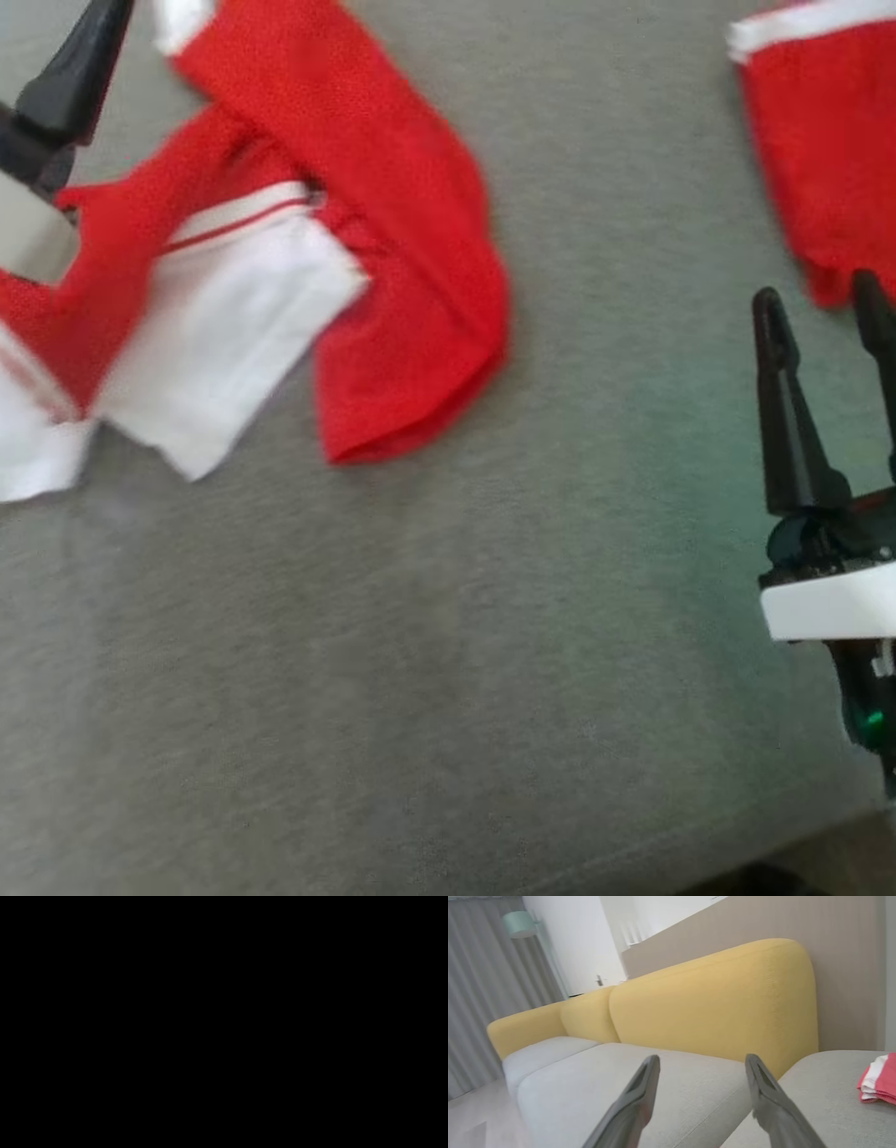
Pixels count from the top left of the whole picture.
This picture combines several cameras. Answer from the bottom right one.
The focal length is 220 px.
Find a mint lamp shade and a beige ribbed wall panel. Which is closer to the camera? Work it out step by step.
Mint lamp shade: pixel (519, 923), depth ≈ 219.1 cm
Beige ribbed wall panel: pixel (818, 913), depth ≈ 69.4 cm
Comparison: 69.4 < 219.1
Answer: beige ribbed wall panel
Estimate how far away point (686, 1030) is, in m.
0.89
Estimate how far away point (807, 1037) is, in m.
0.73
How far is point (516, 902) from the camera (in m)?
2.57
